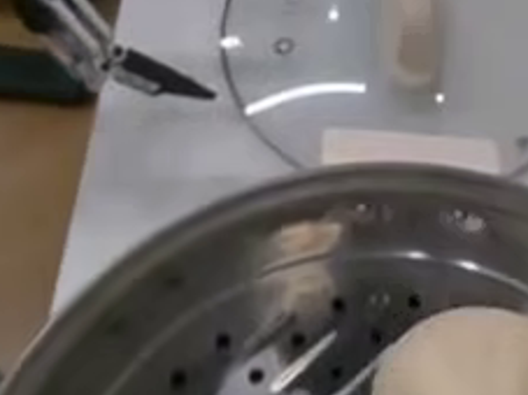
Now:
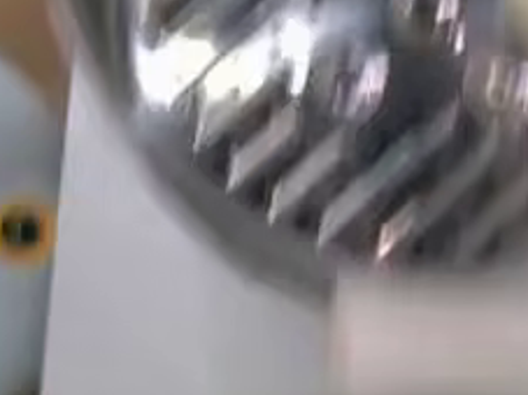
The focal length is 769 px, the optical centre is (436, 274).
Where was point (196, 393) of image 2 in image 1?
out of view
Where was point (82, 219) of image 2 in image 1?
out of view
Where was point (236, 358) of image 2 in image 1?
out of view
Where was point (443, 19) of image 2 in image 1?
out of view
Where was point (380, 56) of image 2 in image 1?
out of view
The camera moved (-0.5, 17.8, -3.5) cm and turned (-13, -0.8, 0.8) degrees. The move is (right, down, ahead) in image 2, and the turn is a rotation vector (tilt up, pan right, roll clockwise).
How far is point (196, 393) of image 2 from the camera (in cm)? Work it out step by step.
In image 1: out of view, so can't triangulate
Depth ≈ 45.8 cm
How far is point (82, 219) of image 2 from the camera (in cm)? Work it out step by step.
In image 1: out of view, so can't triangulate
Depth ≈ 46.8 cm
